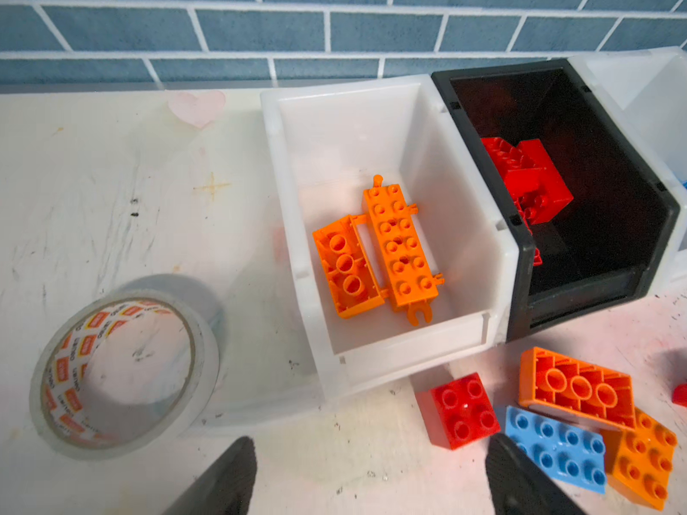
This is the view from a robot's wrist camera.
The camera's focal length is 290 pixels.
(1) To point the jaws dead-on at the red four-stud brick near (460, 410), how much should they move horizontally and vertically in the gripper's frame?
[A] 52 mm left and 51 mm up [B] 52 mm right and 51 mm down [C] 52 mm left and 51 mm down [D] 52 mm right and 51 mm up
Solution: [B]
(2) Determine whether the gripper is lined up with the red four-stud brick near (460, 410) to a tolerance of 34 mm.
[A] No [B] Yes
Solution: [A]
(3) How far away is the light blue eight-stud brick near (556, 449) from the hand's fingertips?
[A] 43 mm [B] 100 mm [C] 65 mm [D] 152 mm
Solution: [D]
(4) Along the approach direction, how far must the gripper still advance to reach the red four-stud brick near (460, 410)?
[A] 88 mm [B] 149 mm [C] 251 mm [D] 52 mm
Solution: [D]
